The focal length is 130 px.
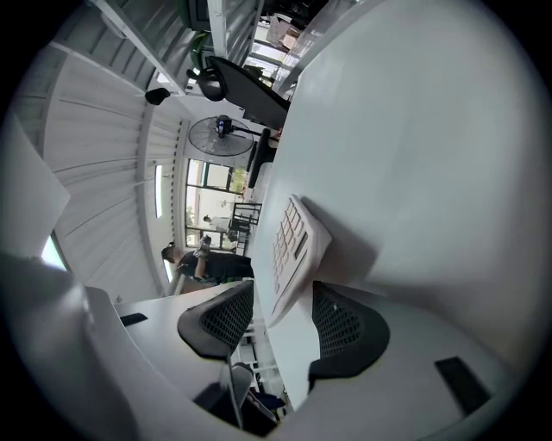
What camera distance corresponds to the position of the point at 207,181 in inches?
163.07

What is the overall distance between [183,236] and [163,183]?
85.77 inches

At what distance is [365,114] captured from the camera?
0.299 ft

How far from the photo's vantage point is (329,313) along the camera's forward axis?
0.07 meters

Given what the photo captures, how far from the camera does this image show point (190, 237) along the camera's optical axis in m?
4.54

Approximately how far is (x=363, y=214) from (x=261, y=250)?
0.954ft

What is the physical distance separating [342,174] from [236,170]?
186.38 inches

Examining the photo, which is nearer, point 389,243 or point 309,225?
point 389,243

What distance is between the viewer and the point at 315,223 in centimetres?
11.8

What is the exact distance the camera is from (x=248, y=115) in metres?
3.19

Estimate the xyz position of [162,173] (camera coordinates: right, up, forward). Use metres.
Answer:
(-3.323, 1.332, 2.813)

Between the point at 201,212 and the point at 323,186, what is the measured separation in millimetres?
5202

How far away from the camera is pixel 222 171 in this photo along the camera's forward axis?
4177mm

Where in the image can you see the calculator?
(290, 250)

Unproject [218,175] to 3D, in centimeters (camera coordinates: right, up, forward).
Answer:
(-217.6, 160.1, 419.1)

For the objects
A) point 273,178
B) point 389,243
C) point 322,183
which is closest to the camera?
point 389,243

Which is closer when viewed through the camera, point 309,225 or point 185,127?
point 309,225

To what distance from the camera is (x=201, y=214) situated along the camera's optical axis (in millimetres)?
4414
